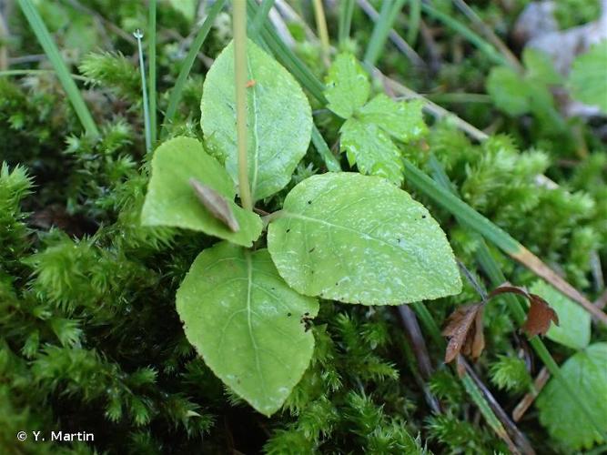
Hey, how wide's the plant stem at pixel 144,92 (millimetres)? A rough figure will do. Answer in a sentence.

The plant stem at pixel 144,92 is approximately 1 millimetre in width.

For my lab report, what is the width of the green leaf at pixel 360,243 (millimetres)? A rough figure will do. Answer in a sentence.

The green leaf at pixel 360,243 measures 21 millimetres across.

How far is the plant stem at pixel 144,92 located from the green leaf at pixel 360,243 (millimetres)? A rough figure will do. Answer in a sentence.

A straight line from the plant stem at pixel 144,92 to the green leaf at pixel 360,243 would be 52 millimetres long.

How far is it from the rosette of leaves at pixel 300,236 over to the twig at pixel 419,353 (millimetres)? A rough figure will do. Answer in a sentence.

The real-world distance between the rosette of leaves at pixel 300,236 and the twig at pixel 419,353 is approximately 38 millimetres.

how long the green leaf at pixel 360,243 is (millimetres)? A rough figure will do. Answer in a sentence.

At full length, the green leaf at pixel 360,243 measures close to 31 millimetres.

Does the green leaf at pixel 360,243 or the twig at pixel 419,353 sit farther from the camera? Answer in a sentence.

Out of the green leaf at pixel 360,243 and the twig at pixel 419,353, the one further from the camera is the twig.

